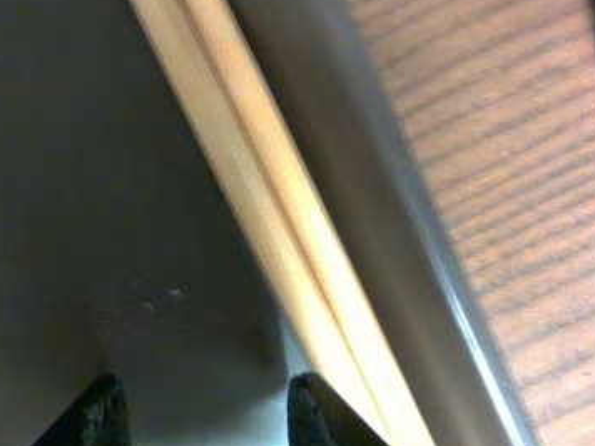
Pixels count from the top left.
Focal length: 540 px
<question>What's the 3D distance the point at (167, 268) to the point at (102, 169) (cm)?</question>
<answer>2.1 centimeters.</answer>
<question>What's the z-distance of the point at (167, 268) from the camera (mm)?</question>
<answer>95 millimeters.</answer>
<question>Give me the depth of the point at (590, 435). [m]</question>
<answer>0.129 meters.</answer>
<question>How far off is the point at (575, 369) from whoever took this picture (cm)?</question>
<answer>12.6 centimeters.</answer>
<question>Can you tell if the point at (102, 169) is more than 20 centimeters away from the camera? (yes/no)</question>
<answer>No.</answer>
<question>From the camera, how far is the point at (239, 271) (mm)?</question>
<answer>99 millimeters.</answer>
